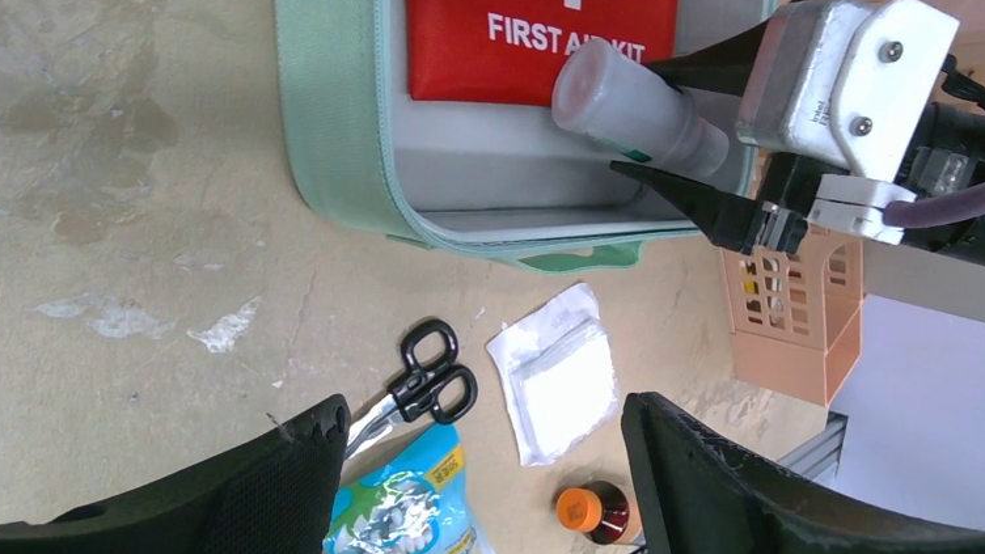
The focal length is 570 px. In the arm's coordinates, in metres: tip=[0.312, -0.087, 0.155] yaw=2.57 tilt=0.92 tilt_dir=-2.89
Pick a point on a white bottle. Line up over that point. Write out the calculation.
White bottle: pixel (617, 105)
Spot straight below the gripper: (293, 314)
Offset right in the image ≈ 0.136 m
Offset up in the image ≈ 0.096 m
Image right, in the arm's axes = (cos(yaw), sin(yaw)) = (cos(2.57), sin(2.57)) = (-0.841, 0.541)
Image up, in the arm's axes = (-sin(yaw), cos(yaw)) = (-0.541, -0.841)
Move = offset right × image right + offset up × image up = 0.136 × (-0.841, 0.541) + 0.096 × (-0.541, -0.841) = (-0.166, -0.007) m
Goal = tip + move = (0.312, -0.087) + (-0.166, -0.007) = (0.146, -0.094) m
Length of the move = √((-0.166)² + (-0.007)²) = 0.166 m
Lined up already (within 0.02 m)? 0.166 ≥ 0.02, so no
